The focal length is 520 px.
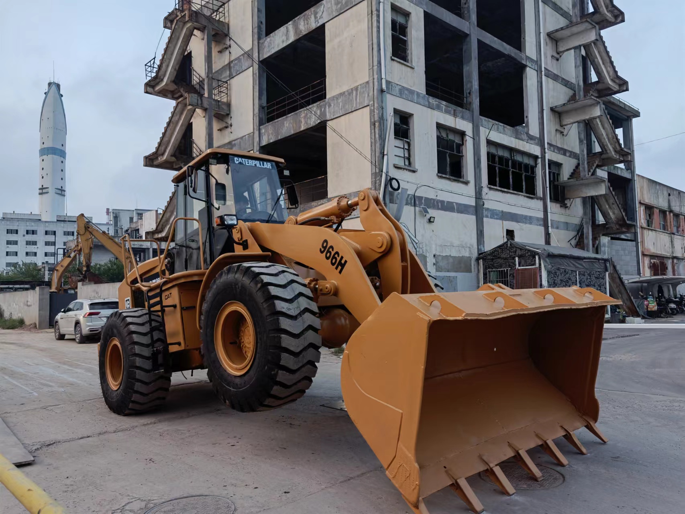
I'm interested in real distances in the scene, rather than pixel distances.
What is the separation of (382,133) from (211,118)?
9.19 metres

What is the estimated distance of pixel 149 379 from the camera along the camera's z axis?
19.5 feet

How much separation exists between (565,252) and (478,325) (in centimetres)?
1673

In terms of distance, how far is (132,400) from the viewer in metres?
5.94

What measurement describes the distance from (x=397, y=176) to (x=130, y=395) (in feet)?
38.4

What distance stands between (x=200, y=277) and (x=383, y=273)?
223 cm

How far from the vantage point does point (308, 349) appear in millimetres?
4074

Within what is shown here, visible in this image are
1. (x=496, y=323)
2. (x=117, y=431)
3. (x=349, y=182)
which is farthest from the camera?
(x=349, y=182)

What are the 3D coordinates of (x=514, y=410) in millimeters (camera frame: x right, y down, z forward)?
(1438, 1280, 4316)

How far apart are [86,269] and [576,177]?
2377cm

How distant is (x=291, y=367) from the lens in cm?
401

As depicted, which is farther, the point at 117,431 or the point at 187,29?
the point at 187,29

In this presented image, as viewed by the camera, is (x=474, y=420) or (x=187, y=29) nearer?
(x=474, y=420)

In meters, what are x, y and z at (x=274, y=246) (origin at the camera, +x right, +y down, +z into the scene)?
(-0.68, -0.11, 5.10)

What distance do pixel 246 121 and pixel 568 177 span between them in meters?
15.1

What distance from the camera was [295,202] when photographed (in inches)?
251

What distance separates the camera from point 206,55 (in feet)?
73.5

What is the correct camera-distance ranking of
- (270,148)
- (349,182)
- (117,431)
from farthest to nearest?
(270,148), (349,182), (117,431)

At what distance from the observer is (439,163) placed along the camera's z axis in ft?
58.7

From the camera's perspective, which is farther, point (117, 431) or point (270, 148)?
point (270, 148)

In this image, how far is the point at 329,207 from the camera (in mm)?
5387

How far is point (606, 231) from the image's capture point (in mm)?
25438

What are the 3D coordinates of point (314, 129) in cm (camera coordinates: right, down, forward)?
(-99, -454, 1833)
